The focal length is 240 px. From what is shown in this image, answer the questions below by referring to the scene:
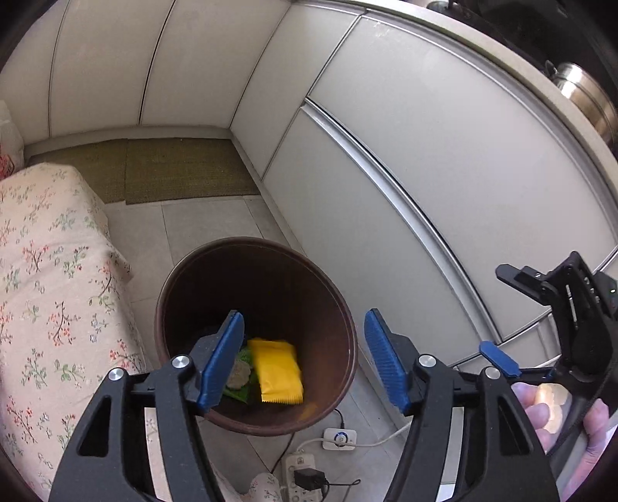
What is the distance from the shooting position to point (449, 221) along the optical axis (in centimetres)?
35.3

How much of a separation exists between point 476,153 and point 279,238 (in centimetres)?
62.5

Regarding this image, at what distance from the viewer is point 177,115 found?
71.5 cm

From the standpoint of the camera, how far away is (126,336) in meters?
0.205

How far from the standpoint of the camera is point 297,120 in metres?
0.591

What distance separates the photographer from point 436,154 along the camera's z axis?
1.135 feet

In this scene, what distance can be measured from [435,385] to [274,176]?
721mm

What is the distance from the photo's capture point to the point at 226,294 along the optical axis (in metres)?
0.391

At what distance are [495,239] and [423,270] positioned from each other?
0.152 metres

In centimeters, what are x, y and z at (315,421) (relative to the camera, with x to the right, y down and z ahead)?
(1.2, 18.3, 21.7)

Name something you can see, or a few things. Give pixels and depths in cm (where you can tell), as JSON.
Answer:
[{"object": "flowered cloth", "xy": [46, 301]}, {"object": "green mat", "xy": [182, 170], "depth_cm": 73.7}, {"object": "yellow wrapper", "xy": [278, 371], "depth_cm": 33.0}, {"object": "brown round bin", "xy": [340, 328], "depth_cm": 33.4}]

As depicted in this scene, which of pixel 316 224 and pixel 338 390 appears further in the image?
pixel 316 224

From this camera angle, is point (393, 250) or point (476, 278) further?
point (393, 250)

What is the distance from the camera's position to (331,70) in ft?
1.528

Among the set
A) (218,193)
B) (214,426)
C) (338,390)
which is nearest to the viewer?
(338,390)

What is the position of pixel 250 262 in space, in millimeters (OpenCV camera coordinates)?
(-80, 10, 349)

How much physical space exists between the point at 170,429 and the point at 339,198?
1.750 ft

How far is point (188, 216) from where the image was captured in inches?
25.54
